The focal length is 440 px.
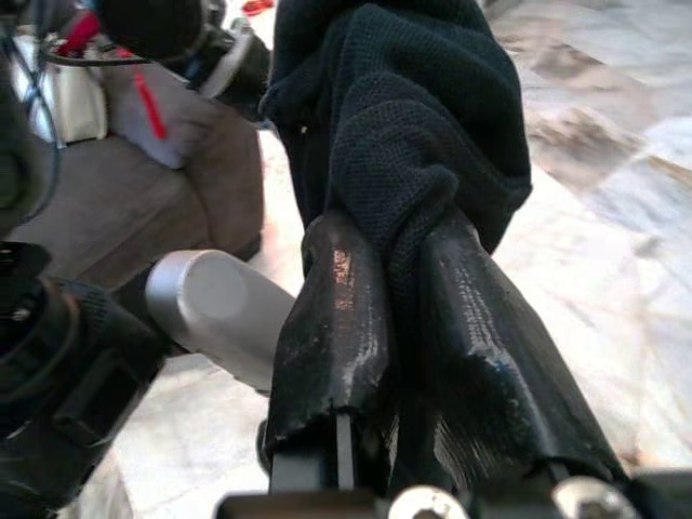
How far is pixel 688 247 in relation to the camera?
1122 mm

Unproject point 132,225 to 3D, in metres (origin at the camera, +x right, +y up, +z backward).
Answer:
(-0.401, 0.053, -0.810)

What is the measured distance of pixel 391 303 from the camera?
0.07 metres

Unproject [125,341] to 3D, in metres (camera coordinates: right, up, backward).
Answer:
(-0.152, -0.060, -0.298)

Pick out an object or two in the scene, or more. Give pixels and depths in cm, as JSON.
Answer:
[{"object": "black cloth", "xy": [417, 131], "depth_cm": 8.0}]

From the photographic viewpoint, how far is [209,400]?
94.5 centimetres

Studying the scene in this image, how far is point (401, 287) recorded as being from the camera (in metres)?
0.07

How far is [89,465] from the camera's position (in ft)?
0.94

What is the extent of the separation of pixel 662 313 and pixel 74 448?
1168 mm

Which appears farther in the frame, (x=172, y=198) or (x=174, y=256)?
(x=172, y=198)

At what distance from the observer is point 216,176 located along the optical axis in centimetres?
89.1

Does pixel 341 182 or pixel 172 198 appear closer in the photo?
pixel 341 182

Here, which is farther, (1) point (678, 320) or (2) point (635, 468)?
(1) point (678, 320)

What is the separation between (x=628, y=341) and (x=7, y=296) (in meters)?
1.12

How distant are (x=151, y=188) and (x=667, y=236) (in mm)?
1269

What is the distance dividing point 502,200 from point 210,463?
927 millimetres

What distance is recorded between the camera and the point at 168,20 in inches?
10.64

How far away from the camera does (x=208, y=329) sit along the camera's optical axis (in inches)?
13.09
